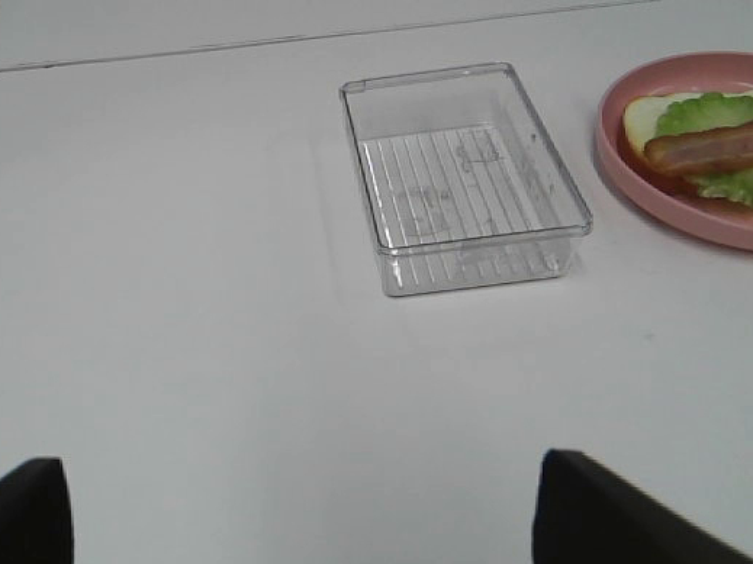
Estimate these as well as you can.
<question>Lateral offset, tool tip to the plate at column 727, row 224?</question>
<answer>Right: 27.9 centimetres</answer>
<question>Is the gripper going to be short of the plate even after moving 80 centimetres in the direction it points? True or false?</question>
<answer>False</answer>
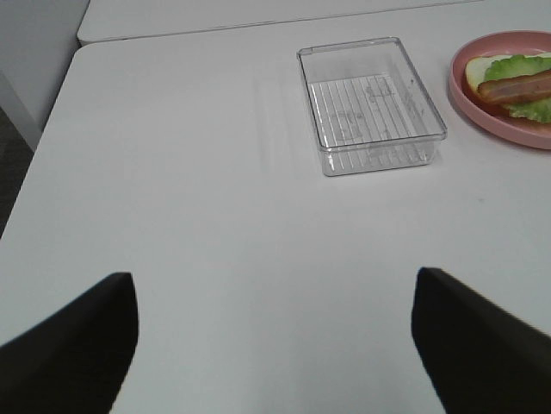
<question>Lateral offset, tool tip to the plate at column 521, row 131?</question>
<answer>Right: 27.3 centimetres</answer>
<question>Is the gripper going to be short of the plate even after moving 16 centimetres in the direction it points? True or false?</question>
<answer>True</answer>
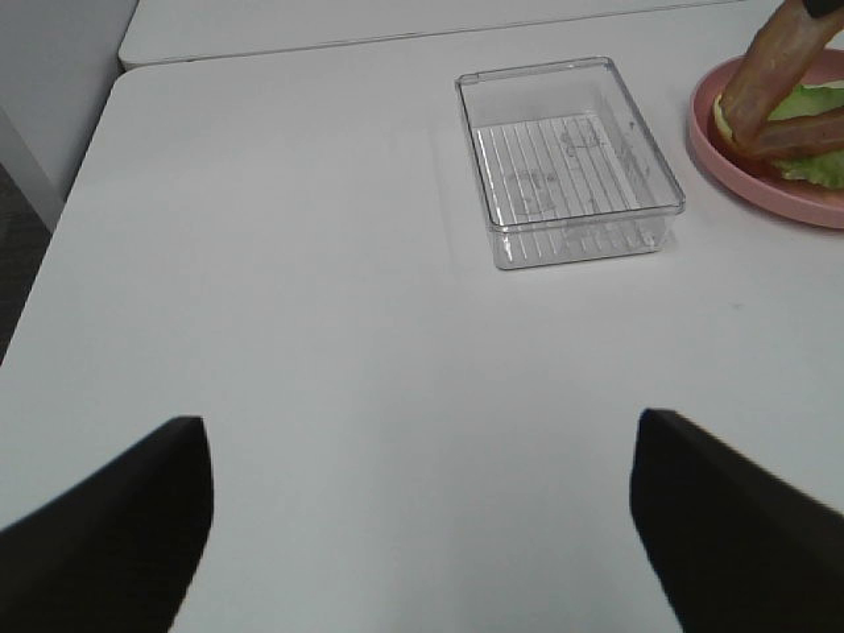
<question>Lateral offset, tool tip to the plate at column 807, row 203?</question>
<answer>Right: 27.9 centimetres</answer>
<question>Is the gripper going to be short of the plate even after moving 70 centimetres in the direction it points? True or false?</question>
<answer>False</answer>
